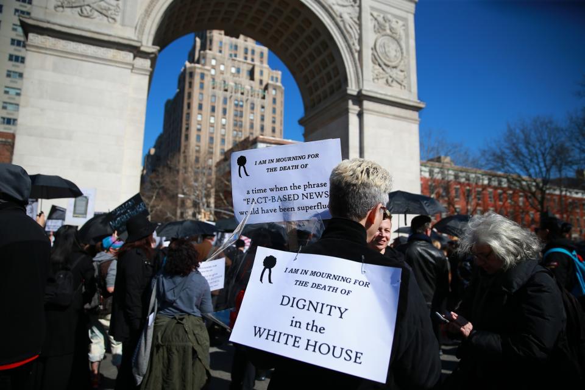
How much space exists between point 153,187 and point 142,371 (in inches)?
1910

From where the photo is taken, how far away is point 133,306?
12.6 feet

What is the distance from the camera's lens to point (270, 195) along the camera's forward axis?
107 inches

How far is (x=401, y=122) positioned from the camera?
17969mm

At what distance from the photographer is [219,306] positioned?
3029 mm

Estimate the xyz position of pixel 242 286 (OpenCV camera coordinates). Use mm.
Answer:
(-344, 628, 2611)

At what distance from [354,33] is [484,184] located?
2553 cm

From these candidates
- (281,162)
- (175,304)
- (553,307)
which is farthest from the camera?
(175,304)

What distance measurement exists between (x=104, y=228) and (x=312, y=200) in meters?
5.48

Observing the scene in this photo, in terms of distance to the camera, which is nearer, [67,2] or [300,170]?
[300,170]

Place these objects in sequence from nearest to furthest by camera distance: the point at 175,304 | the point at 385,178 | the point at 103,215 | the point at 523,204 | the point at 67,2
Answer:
the point at 385,178
the point at 175,304
the point at 103,215
the point at 67,2
the point at 523,204

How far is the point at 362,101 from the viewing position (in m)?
17.2

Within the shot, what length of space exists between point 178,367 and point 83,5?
1410 centimetres

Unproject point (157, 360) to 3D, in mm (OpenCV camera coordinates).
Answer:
(-1267, 1553, 3582)

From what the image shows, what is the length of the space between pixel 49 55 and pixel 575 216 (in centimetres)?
4406

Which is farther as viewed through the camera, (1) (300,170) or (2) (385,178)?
(1) (300,170)

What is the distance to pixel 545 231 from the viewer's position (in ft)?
16.5

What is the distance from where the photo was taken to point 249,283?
63.7 inches

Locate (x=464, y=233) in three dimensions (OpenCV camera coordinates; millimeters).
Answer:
(1270, 286, 2824)

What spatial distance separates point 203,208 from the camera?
108 feet

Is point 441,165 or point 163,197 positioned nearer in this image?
point 441,165

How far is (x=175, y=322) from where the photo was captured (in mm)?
3676

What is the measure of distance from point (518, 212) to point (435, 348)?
39.8 m
